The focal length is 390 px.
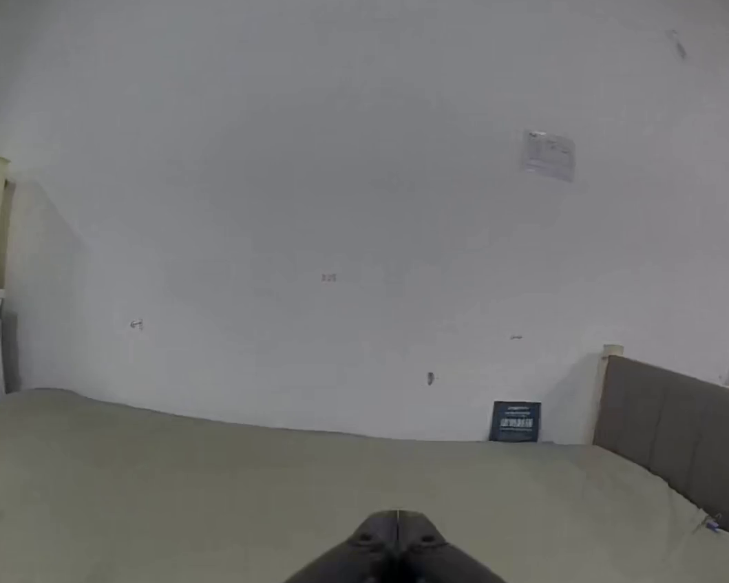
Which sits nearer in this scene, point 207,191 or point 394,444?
point 394,444

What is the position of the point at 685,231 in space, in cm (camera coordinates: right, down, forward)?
(128.4, -29.1, 122.2)

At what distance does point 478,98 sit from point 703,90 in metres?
1.251

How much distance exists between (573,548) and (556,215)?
103.1 centimetres

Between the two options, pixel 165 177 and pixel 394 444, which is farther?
pixel 165 177

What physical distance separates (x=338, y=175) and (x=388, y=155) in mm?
169

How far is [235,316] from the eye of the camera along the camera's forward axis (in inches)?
46.50

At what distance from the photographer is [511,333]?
119.8 cm

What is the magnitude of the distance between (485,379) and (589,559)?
73.2 centimetres

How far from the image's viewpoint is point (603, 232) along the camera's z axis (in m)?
1.209

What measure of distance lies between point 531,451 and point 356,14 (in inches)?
61.72

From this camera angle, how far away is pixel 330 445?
1.016m

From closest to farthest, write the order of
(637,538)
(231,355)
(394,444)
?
(637,538) < (394,444) < (231,355)

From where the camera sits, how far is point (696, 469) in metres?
0.604

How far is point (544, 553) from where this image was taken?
0.522 m

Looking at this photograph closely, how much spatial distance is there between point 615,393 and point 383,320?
0.777 metres

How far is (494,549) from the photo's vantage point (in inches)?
21.40

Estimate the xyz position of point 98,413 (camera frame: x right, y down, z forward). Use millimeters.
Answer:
(-845, 347, 1010)

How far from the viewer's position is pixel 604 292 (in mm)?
1205

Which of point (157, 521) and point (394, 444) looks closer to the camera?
point (157, 521)

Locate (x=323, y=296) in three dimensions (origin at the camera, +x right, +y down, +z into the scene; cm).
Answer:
(-12.3, 1.3, 118.7)

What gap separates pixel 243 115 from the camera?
1.184m

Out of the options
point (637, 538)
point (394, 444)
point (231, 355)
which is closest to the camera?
point (637, 538)
